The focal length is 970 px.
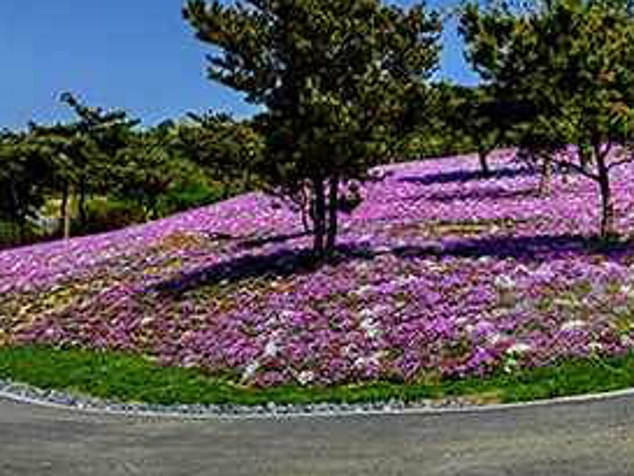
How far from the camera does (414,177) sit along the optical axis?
150 feet

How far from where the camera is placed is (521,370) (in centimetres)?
1607

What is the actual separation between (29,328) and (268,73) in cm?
943

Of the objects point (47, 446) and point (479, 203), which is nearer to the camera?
point (47, 446)

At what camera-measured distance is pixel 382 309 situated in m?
20.6

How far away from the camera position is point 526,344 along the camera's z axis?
56.0 feet

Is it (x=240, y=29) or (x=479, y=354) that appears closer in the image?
(x=479, y=354)

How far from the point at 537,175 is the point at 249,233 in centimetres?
1270

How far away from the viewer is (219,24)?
85.2 ft

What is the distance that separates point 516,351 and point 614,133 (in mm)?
7232

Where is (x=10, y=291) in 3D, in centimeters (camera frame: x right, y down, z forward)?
(-957, 167, 3440)

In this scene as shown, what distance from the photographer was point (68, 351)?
2475 centimetres

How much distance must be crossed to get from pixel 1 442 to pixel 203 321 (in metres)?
10.3

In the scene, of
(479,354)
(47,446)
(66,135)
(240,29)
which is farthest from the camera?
(66,135)

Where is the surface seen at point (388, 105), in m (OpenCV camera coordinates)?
(2.05, -3.58, 26.24)

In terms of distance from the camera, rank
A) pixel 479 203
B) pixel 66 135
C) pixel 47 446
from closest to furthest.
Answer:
1. pixel 47 446
2. pixel 479 203
3. pixel 66 135

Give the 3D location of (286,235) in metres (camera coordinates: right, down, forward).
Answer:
(-0.80, -0.10, 33.80)

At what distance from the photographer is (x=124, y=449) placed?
483 inches

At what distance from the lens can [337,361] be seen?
59.7 feet

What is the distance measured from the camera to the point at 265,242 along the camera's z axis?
108ft

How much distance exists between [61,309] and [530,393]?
18143 millimetres

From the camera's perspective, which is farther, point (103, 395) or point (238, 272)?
point (238, 272)

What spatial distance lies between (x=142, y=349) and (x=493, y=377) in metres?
9.71
